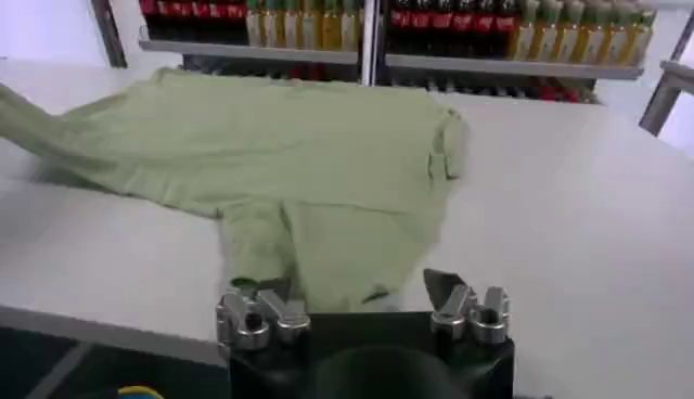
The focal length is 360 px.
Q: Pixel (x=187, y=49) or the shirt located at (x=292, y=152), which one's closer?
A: shirt located at (x=292, y=152)
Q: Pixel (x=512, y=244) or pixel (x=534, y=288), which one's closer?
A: pixel (x=534, y=288)
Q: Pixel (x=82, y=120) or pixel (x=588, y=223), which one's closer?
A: pixel (x=588, y=223)
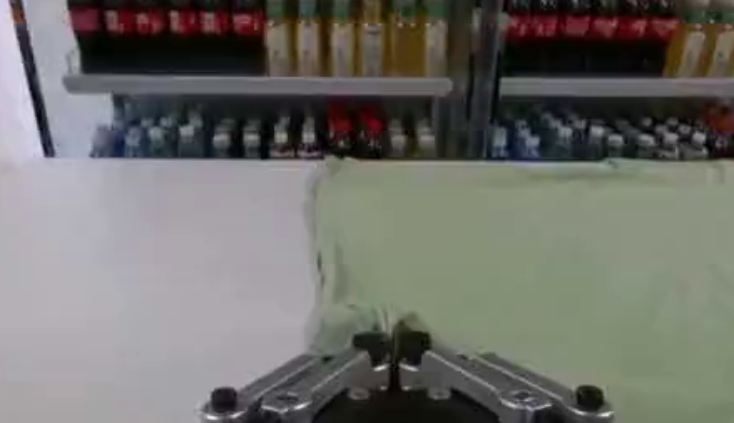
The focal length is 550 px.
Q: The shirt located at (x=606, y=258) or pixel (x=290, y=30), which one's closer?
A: shirt located at (x=606, y=258)
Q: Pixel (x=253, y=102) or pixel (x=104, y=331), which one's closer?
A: pixel (x=104, y=331)
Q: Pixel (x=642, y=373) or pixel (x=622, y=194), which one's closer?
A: pixel (x=642, y=373)
